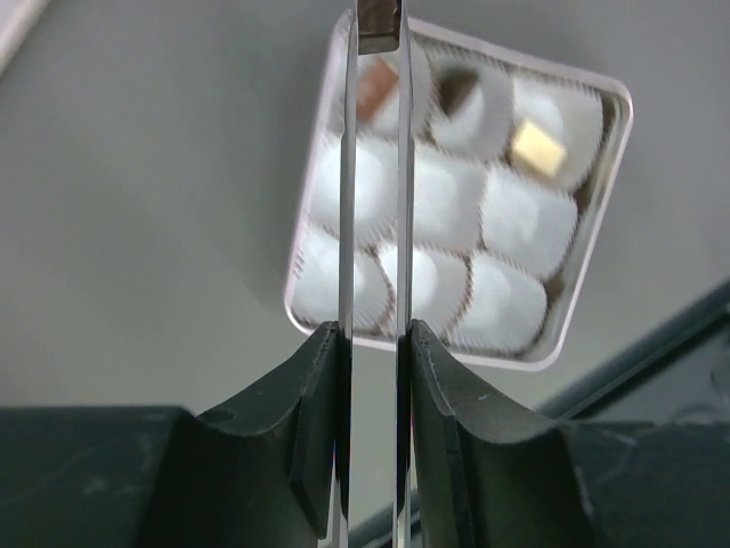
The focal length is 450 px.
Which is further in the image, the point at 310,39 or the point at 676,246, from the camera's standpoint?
the point at 676,246

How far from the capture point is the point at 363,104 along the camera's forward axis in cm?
27.0

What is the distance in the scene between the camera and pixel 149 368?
1.014 ft

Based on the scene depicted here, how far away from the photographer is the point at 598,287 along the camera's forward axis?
349 mm

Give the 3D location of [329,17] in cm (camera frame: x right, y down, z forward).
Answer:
(-2.6, -16.1, 27.7)

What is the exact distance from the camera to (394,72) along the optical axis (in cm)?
27.0

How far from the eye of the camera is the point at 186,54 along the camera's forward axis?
26.9 cm

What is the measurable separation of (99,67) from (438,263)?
238mm

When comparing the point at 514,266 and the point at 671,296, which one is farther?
the point at 671,296

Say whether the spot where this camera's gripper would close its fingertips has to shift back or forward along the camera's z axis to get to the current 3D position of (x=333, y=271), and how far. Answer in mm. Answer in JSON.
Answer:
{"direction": "forward", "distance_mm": 140}

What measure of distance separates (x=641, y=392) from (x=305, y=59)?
375mm

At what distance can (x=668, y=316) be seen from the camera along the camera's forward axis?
0.37 m

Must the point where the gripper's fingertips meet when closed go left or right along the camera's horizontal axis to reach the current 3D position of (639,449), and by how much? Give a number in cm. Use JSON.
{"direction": "right", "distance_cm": 1.8}

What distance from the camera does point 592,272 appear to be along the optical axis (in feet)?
1.13

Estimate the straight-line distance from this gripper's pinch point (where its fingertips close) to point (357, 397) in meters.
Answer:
0.20

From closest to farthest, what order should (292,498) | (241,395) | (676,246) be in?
(292,498) → (241,395) → (676,246)

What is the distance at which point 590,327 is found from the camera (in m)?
0.36

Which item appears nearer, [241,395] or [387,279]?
[241,395]

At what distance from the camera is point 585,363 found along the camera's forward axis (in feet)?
1.19

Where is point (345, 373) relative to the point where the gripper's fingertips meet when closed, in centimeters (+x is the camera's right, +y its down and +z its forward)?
(-0.9, 1.1, -1.4)

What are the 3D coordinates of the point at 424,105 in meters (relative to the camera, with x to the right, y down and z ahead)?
(0.034, -0.105, 0.276)

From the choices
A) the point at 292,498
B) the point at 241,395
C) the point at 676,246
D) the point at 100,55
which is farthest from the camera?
the point at 676,246

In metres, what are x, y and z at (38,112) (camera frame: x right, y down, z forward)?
(-0.199, -0.097, 0.264)

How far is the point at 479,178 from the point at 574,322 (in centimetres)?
15.3

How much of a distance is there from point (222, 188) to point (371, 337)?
136mm

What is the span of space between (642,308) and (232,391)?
0.33 meters

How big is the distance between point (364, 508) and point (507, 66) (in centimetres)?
34.2
